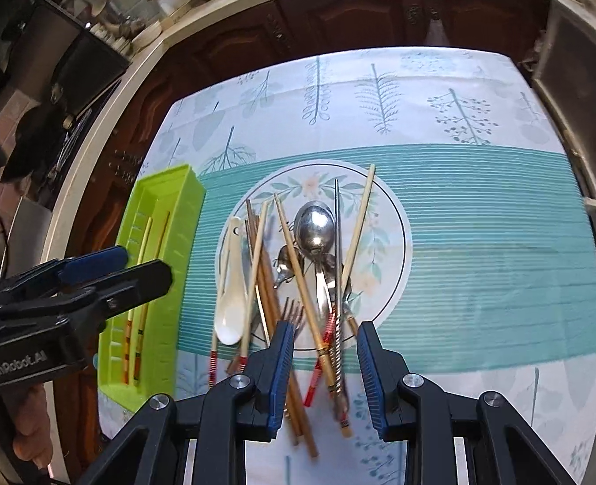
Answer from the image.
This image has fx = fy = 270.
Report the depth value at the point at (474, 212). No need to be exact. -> 22 cm
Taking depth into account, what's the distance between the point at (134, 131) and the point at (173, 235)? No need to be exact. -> 47 cm
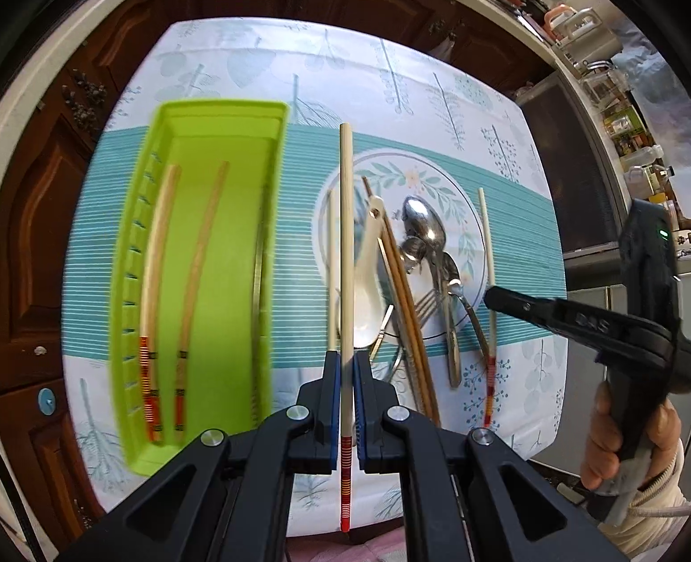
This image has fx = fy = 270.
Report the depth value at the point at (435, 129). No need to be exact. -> 30 cm
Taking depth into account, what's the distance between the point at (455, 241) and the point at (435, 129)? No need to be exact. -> 15 cm
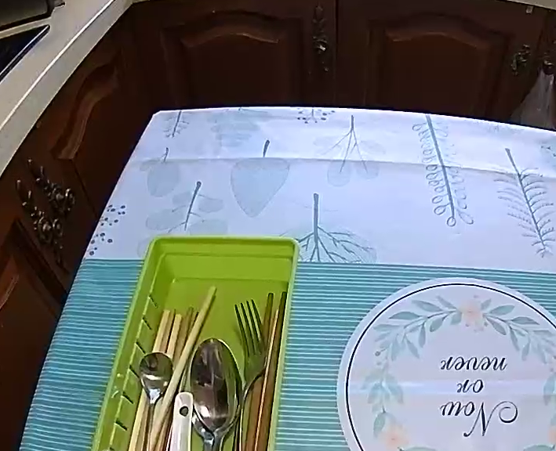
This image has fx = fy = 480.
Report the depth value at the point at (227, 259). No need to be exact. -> 38 cm
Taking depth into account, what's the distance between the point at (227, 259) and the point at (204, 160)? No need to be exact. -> 17 cm
